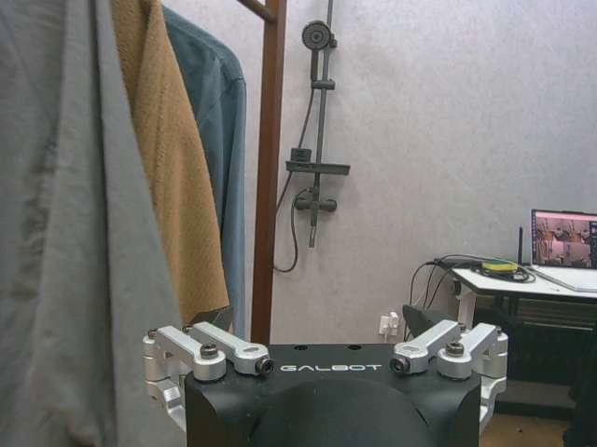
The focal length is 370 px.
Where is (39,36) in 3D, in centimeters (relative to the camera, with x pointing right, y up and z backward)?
(-19.7, 14.6, -27.6)

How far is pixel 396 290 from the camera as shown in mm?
1747

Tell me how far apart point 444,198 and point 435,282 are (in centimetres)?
38.7

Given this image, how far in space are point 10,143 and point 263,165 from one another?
60.5 centimetres

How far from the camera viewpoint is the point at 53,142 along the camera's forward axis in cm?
28.2

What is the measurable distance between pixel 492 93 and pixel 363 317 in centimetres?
117.0

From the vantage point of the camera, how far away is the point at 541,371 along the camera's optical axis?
1.48 m

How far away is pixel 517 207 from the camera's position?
1667mm

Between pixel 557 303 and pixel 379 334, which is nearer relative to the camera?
pixel 557 303

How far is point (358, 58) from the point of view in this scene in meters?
1.64

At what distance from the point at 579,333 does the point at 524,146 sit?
81.6 centimetres

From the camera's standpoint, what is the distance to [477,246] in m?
1.70

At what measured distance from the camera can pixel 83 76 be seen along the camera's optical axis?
274 millimetres

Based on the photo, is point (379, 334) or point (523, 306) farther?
point (379, 334)

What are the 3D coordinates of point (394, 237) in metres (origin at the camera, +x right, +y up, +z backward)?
(0.435, -0.036, -1.720)

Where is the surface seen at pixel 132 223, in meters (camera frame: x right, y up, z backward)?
(-0.130, 0.005, -0.283)

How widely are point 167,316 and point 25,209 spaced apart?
13.8 cm

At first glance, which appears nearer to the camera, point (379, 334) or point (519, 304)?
point (519, 304)

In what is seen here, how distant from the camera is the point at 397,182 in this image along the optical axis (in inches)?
66.52

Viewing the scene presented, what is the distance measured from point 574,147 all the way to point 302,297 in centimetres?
139.6

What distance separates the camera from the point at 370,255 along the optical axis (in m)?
1.74
